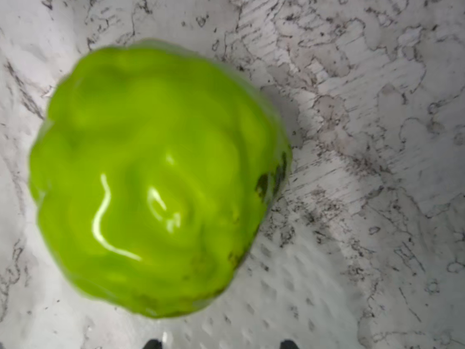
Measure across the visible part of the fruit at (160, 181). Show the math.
Actual size ≈ 6.4 cm
Edge pixels: (38, 132), (261, 223)
Size in pixels = √((261 − 38)² + (223 − 132)²) = 241 px
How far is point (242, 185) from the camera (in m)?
0.073
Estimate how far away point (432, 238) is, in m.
0.136
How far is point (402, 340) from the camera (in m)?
0.143
